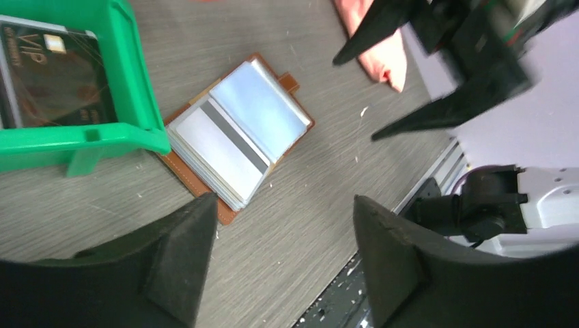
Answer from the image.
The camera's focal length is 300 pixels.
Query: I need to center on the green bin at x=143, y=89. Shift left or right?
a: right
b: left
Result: b
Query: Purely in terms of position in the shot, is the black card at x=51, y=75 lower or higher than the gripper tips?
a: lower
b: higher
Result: b
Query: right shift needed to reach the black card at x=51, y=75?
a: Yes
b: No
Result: b
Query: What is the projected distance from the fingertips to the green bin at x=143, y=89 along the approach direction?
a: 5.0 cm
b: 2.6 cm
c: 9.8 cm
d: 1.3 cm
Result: c
